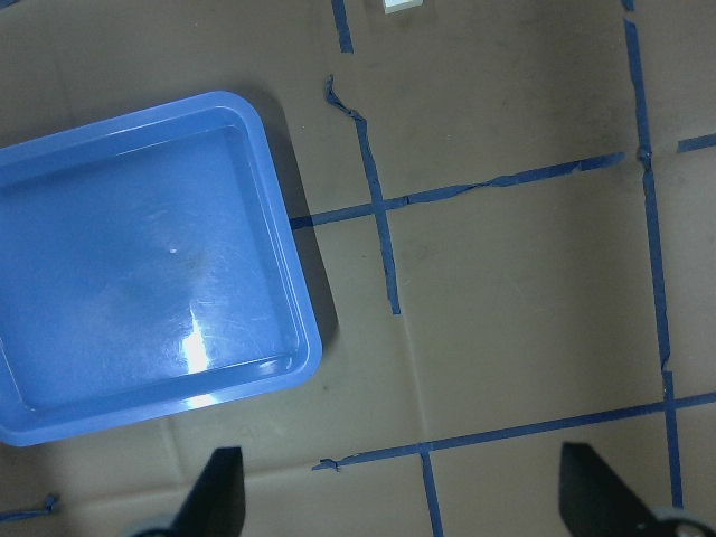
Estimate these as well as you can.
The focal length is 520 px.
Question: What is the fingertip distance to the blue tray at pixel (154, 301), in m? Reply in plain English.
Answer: Straight-line range from the fingertips to the blue tray at pixel (154, 301): 0.390 m.

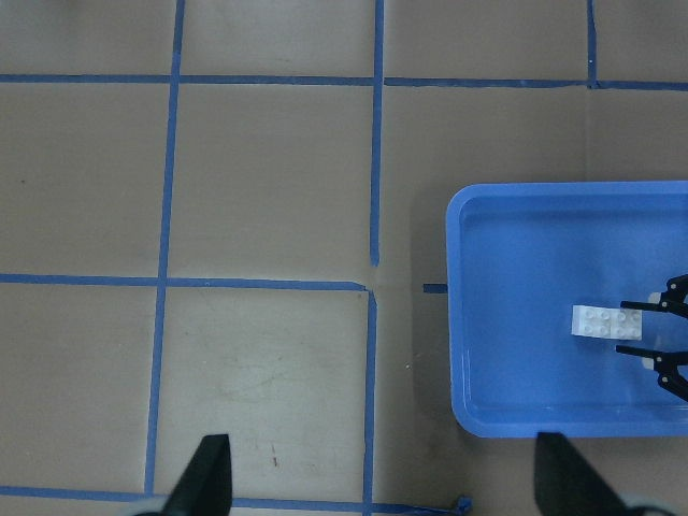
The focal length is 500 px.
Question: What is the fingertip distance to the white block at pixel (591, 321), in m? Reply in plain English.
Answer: Straight-line range from the fingertips to the white block at pixel (591, 321): 0.442 m.

